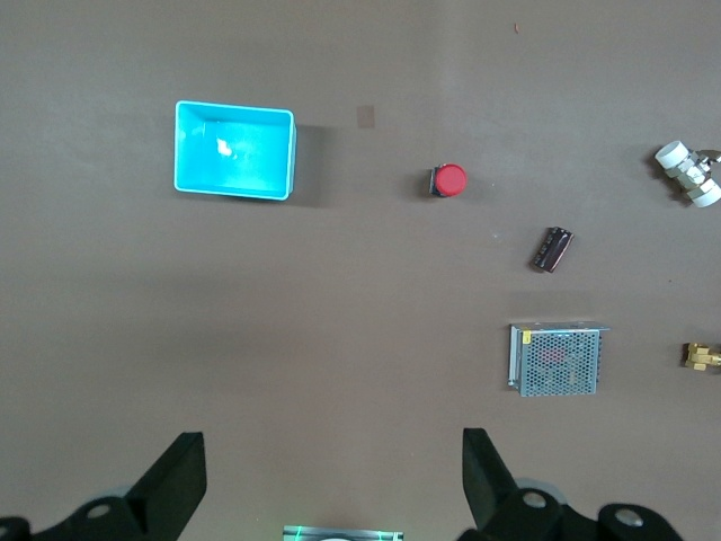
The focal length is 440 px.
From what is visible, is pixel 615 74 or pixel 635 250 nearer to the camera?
pixel 615 74

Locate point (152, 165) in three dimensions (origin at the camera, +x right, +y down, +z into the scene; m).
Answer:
(-0.295, -0.154, 0.606)

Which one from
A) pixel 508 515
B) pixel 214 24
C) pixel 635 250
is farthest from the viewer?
pixel 635 250

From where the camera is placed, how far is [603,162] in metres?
0.604

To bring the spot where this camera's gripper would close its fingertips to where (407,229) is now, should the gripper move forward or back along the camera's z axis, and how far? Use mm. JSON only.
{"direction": "forward", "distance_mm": 457}

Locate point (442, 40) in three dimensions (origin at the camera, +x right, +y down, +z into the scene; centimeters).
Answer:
(10.4, -31.3, 57.7)

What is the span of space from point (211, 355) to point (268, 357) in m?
0.087

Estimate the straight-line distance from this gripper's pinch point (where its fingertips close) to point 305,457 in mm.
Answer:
570

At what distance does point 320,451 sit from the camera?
0.681m

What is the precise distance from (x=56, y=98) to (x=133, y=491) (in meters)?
0.665

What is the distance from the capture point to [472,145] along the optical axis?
0.601 meters

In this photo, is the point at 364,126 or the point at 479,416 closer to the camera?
the point at 364,126

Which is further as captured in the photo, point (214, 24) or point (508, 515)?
point (214, 24)

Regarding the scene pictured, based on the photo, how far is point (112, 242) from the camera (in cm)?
62.4

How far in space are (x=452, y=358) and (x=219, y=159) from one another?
44.2cm

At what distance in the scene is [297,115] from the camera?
595 mm

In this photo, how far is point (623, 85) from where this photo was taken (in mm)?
586

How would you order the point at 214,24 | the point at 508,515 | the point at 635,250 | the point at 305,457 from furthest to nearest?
the point at 305,457 > the point at 635,250 > the point at 214,24 > the point at 508,515

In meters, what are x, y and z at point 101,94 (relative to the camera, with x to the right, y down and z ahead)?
(-0.357, -0.247, 0.589)

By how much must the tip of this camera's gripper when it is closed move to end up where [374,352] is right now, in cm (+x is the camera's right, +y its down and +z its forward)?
(2.6, 5.2, 48.8)

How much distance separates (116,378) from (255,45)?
52.4 cm

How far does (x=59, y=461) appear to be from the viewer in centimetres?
68.5

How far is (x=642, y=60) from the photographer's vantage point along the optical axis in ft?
1.903

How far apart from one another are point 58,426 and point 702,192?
99.7 cm

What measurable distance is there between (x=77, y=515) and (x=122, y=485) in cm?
72.7

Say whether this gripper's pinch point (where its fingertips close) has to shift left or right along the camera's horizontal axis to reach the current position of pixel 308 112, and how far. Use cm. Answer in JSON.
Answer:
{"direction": "left", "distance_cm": 6.6}

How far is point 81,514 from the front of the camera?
0.333ft
